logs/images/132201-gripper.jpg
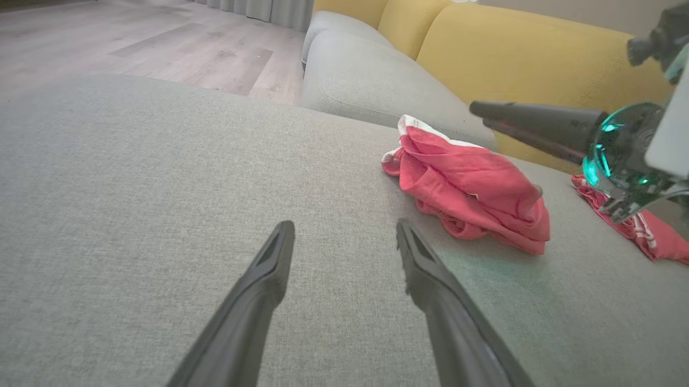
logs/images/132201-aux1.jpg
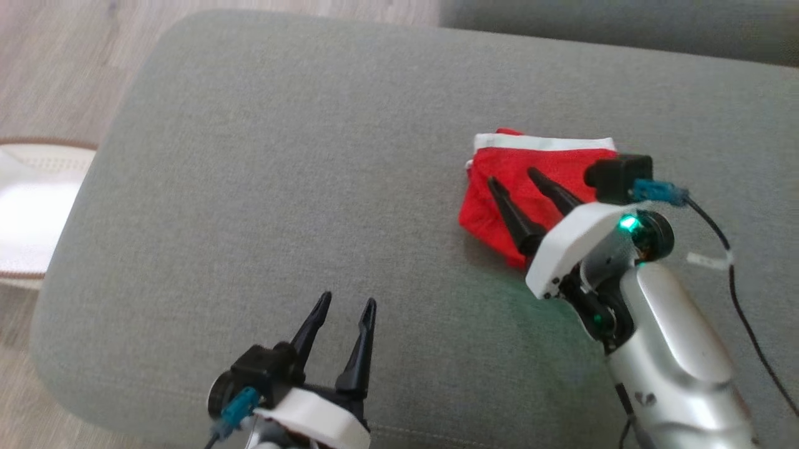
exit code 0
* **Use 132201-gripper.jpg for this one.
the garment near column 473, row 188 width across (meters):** 0.090
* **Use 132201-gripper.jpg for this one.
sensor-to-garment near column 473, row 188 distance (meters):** 0.240
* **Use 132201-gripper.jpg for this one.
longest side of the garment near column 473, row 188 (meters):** 0.181
